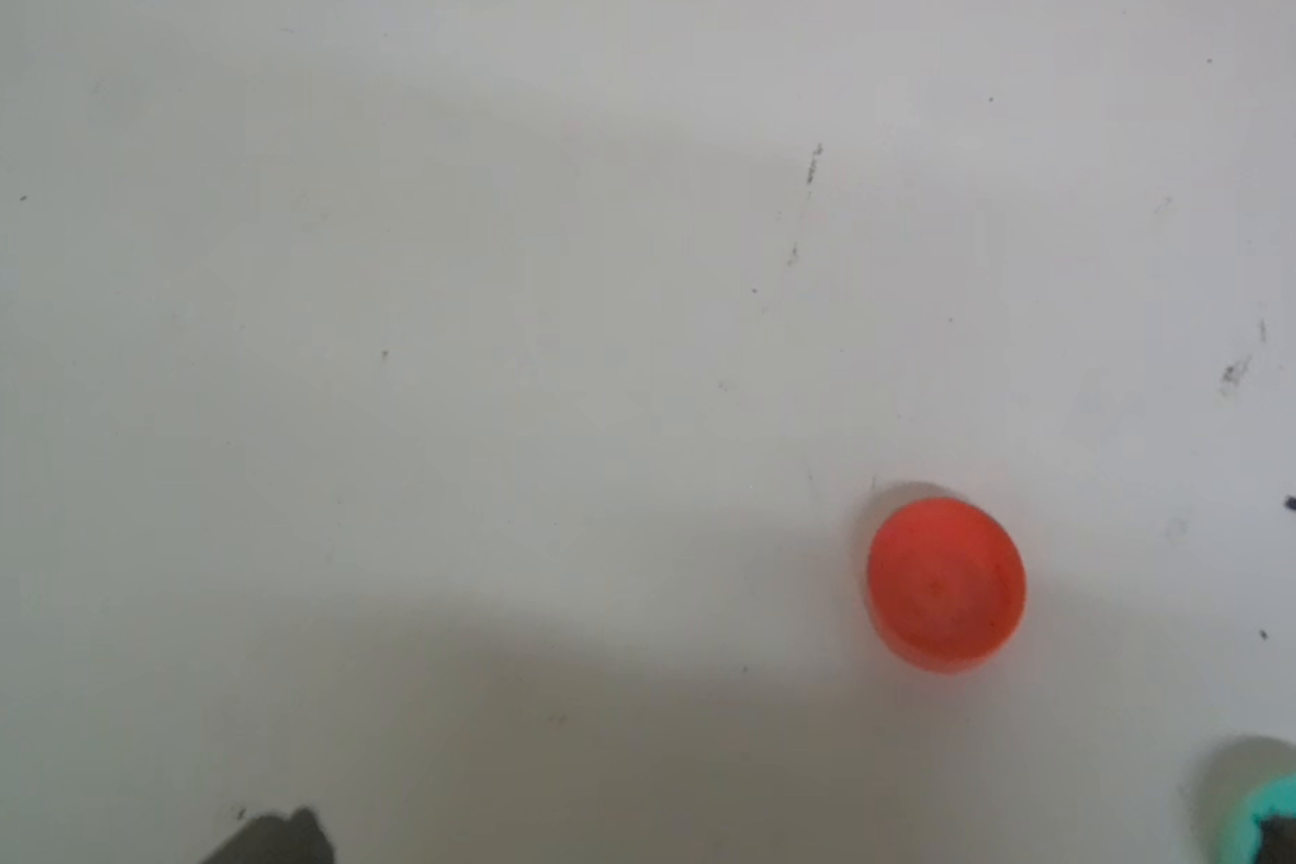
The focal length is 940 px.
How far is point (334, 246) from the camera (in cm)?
20.4
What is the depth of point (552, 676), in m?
0.153
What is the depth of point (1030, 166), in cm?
22.1
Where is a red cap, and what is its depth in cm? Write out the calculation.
Pixel: (949, 584)
Opposite edges: (945, 497), (945, 671)
Span in pixels = 671 - 497 = 174 px
Real span: about 2.7 cm
Distance from the camera = focal length * real span / span in pixels = 940 * 2.7 / 174 = 14.6 cm
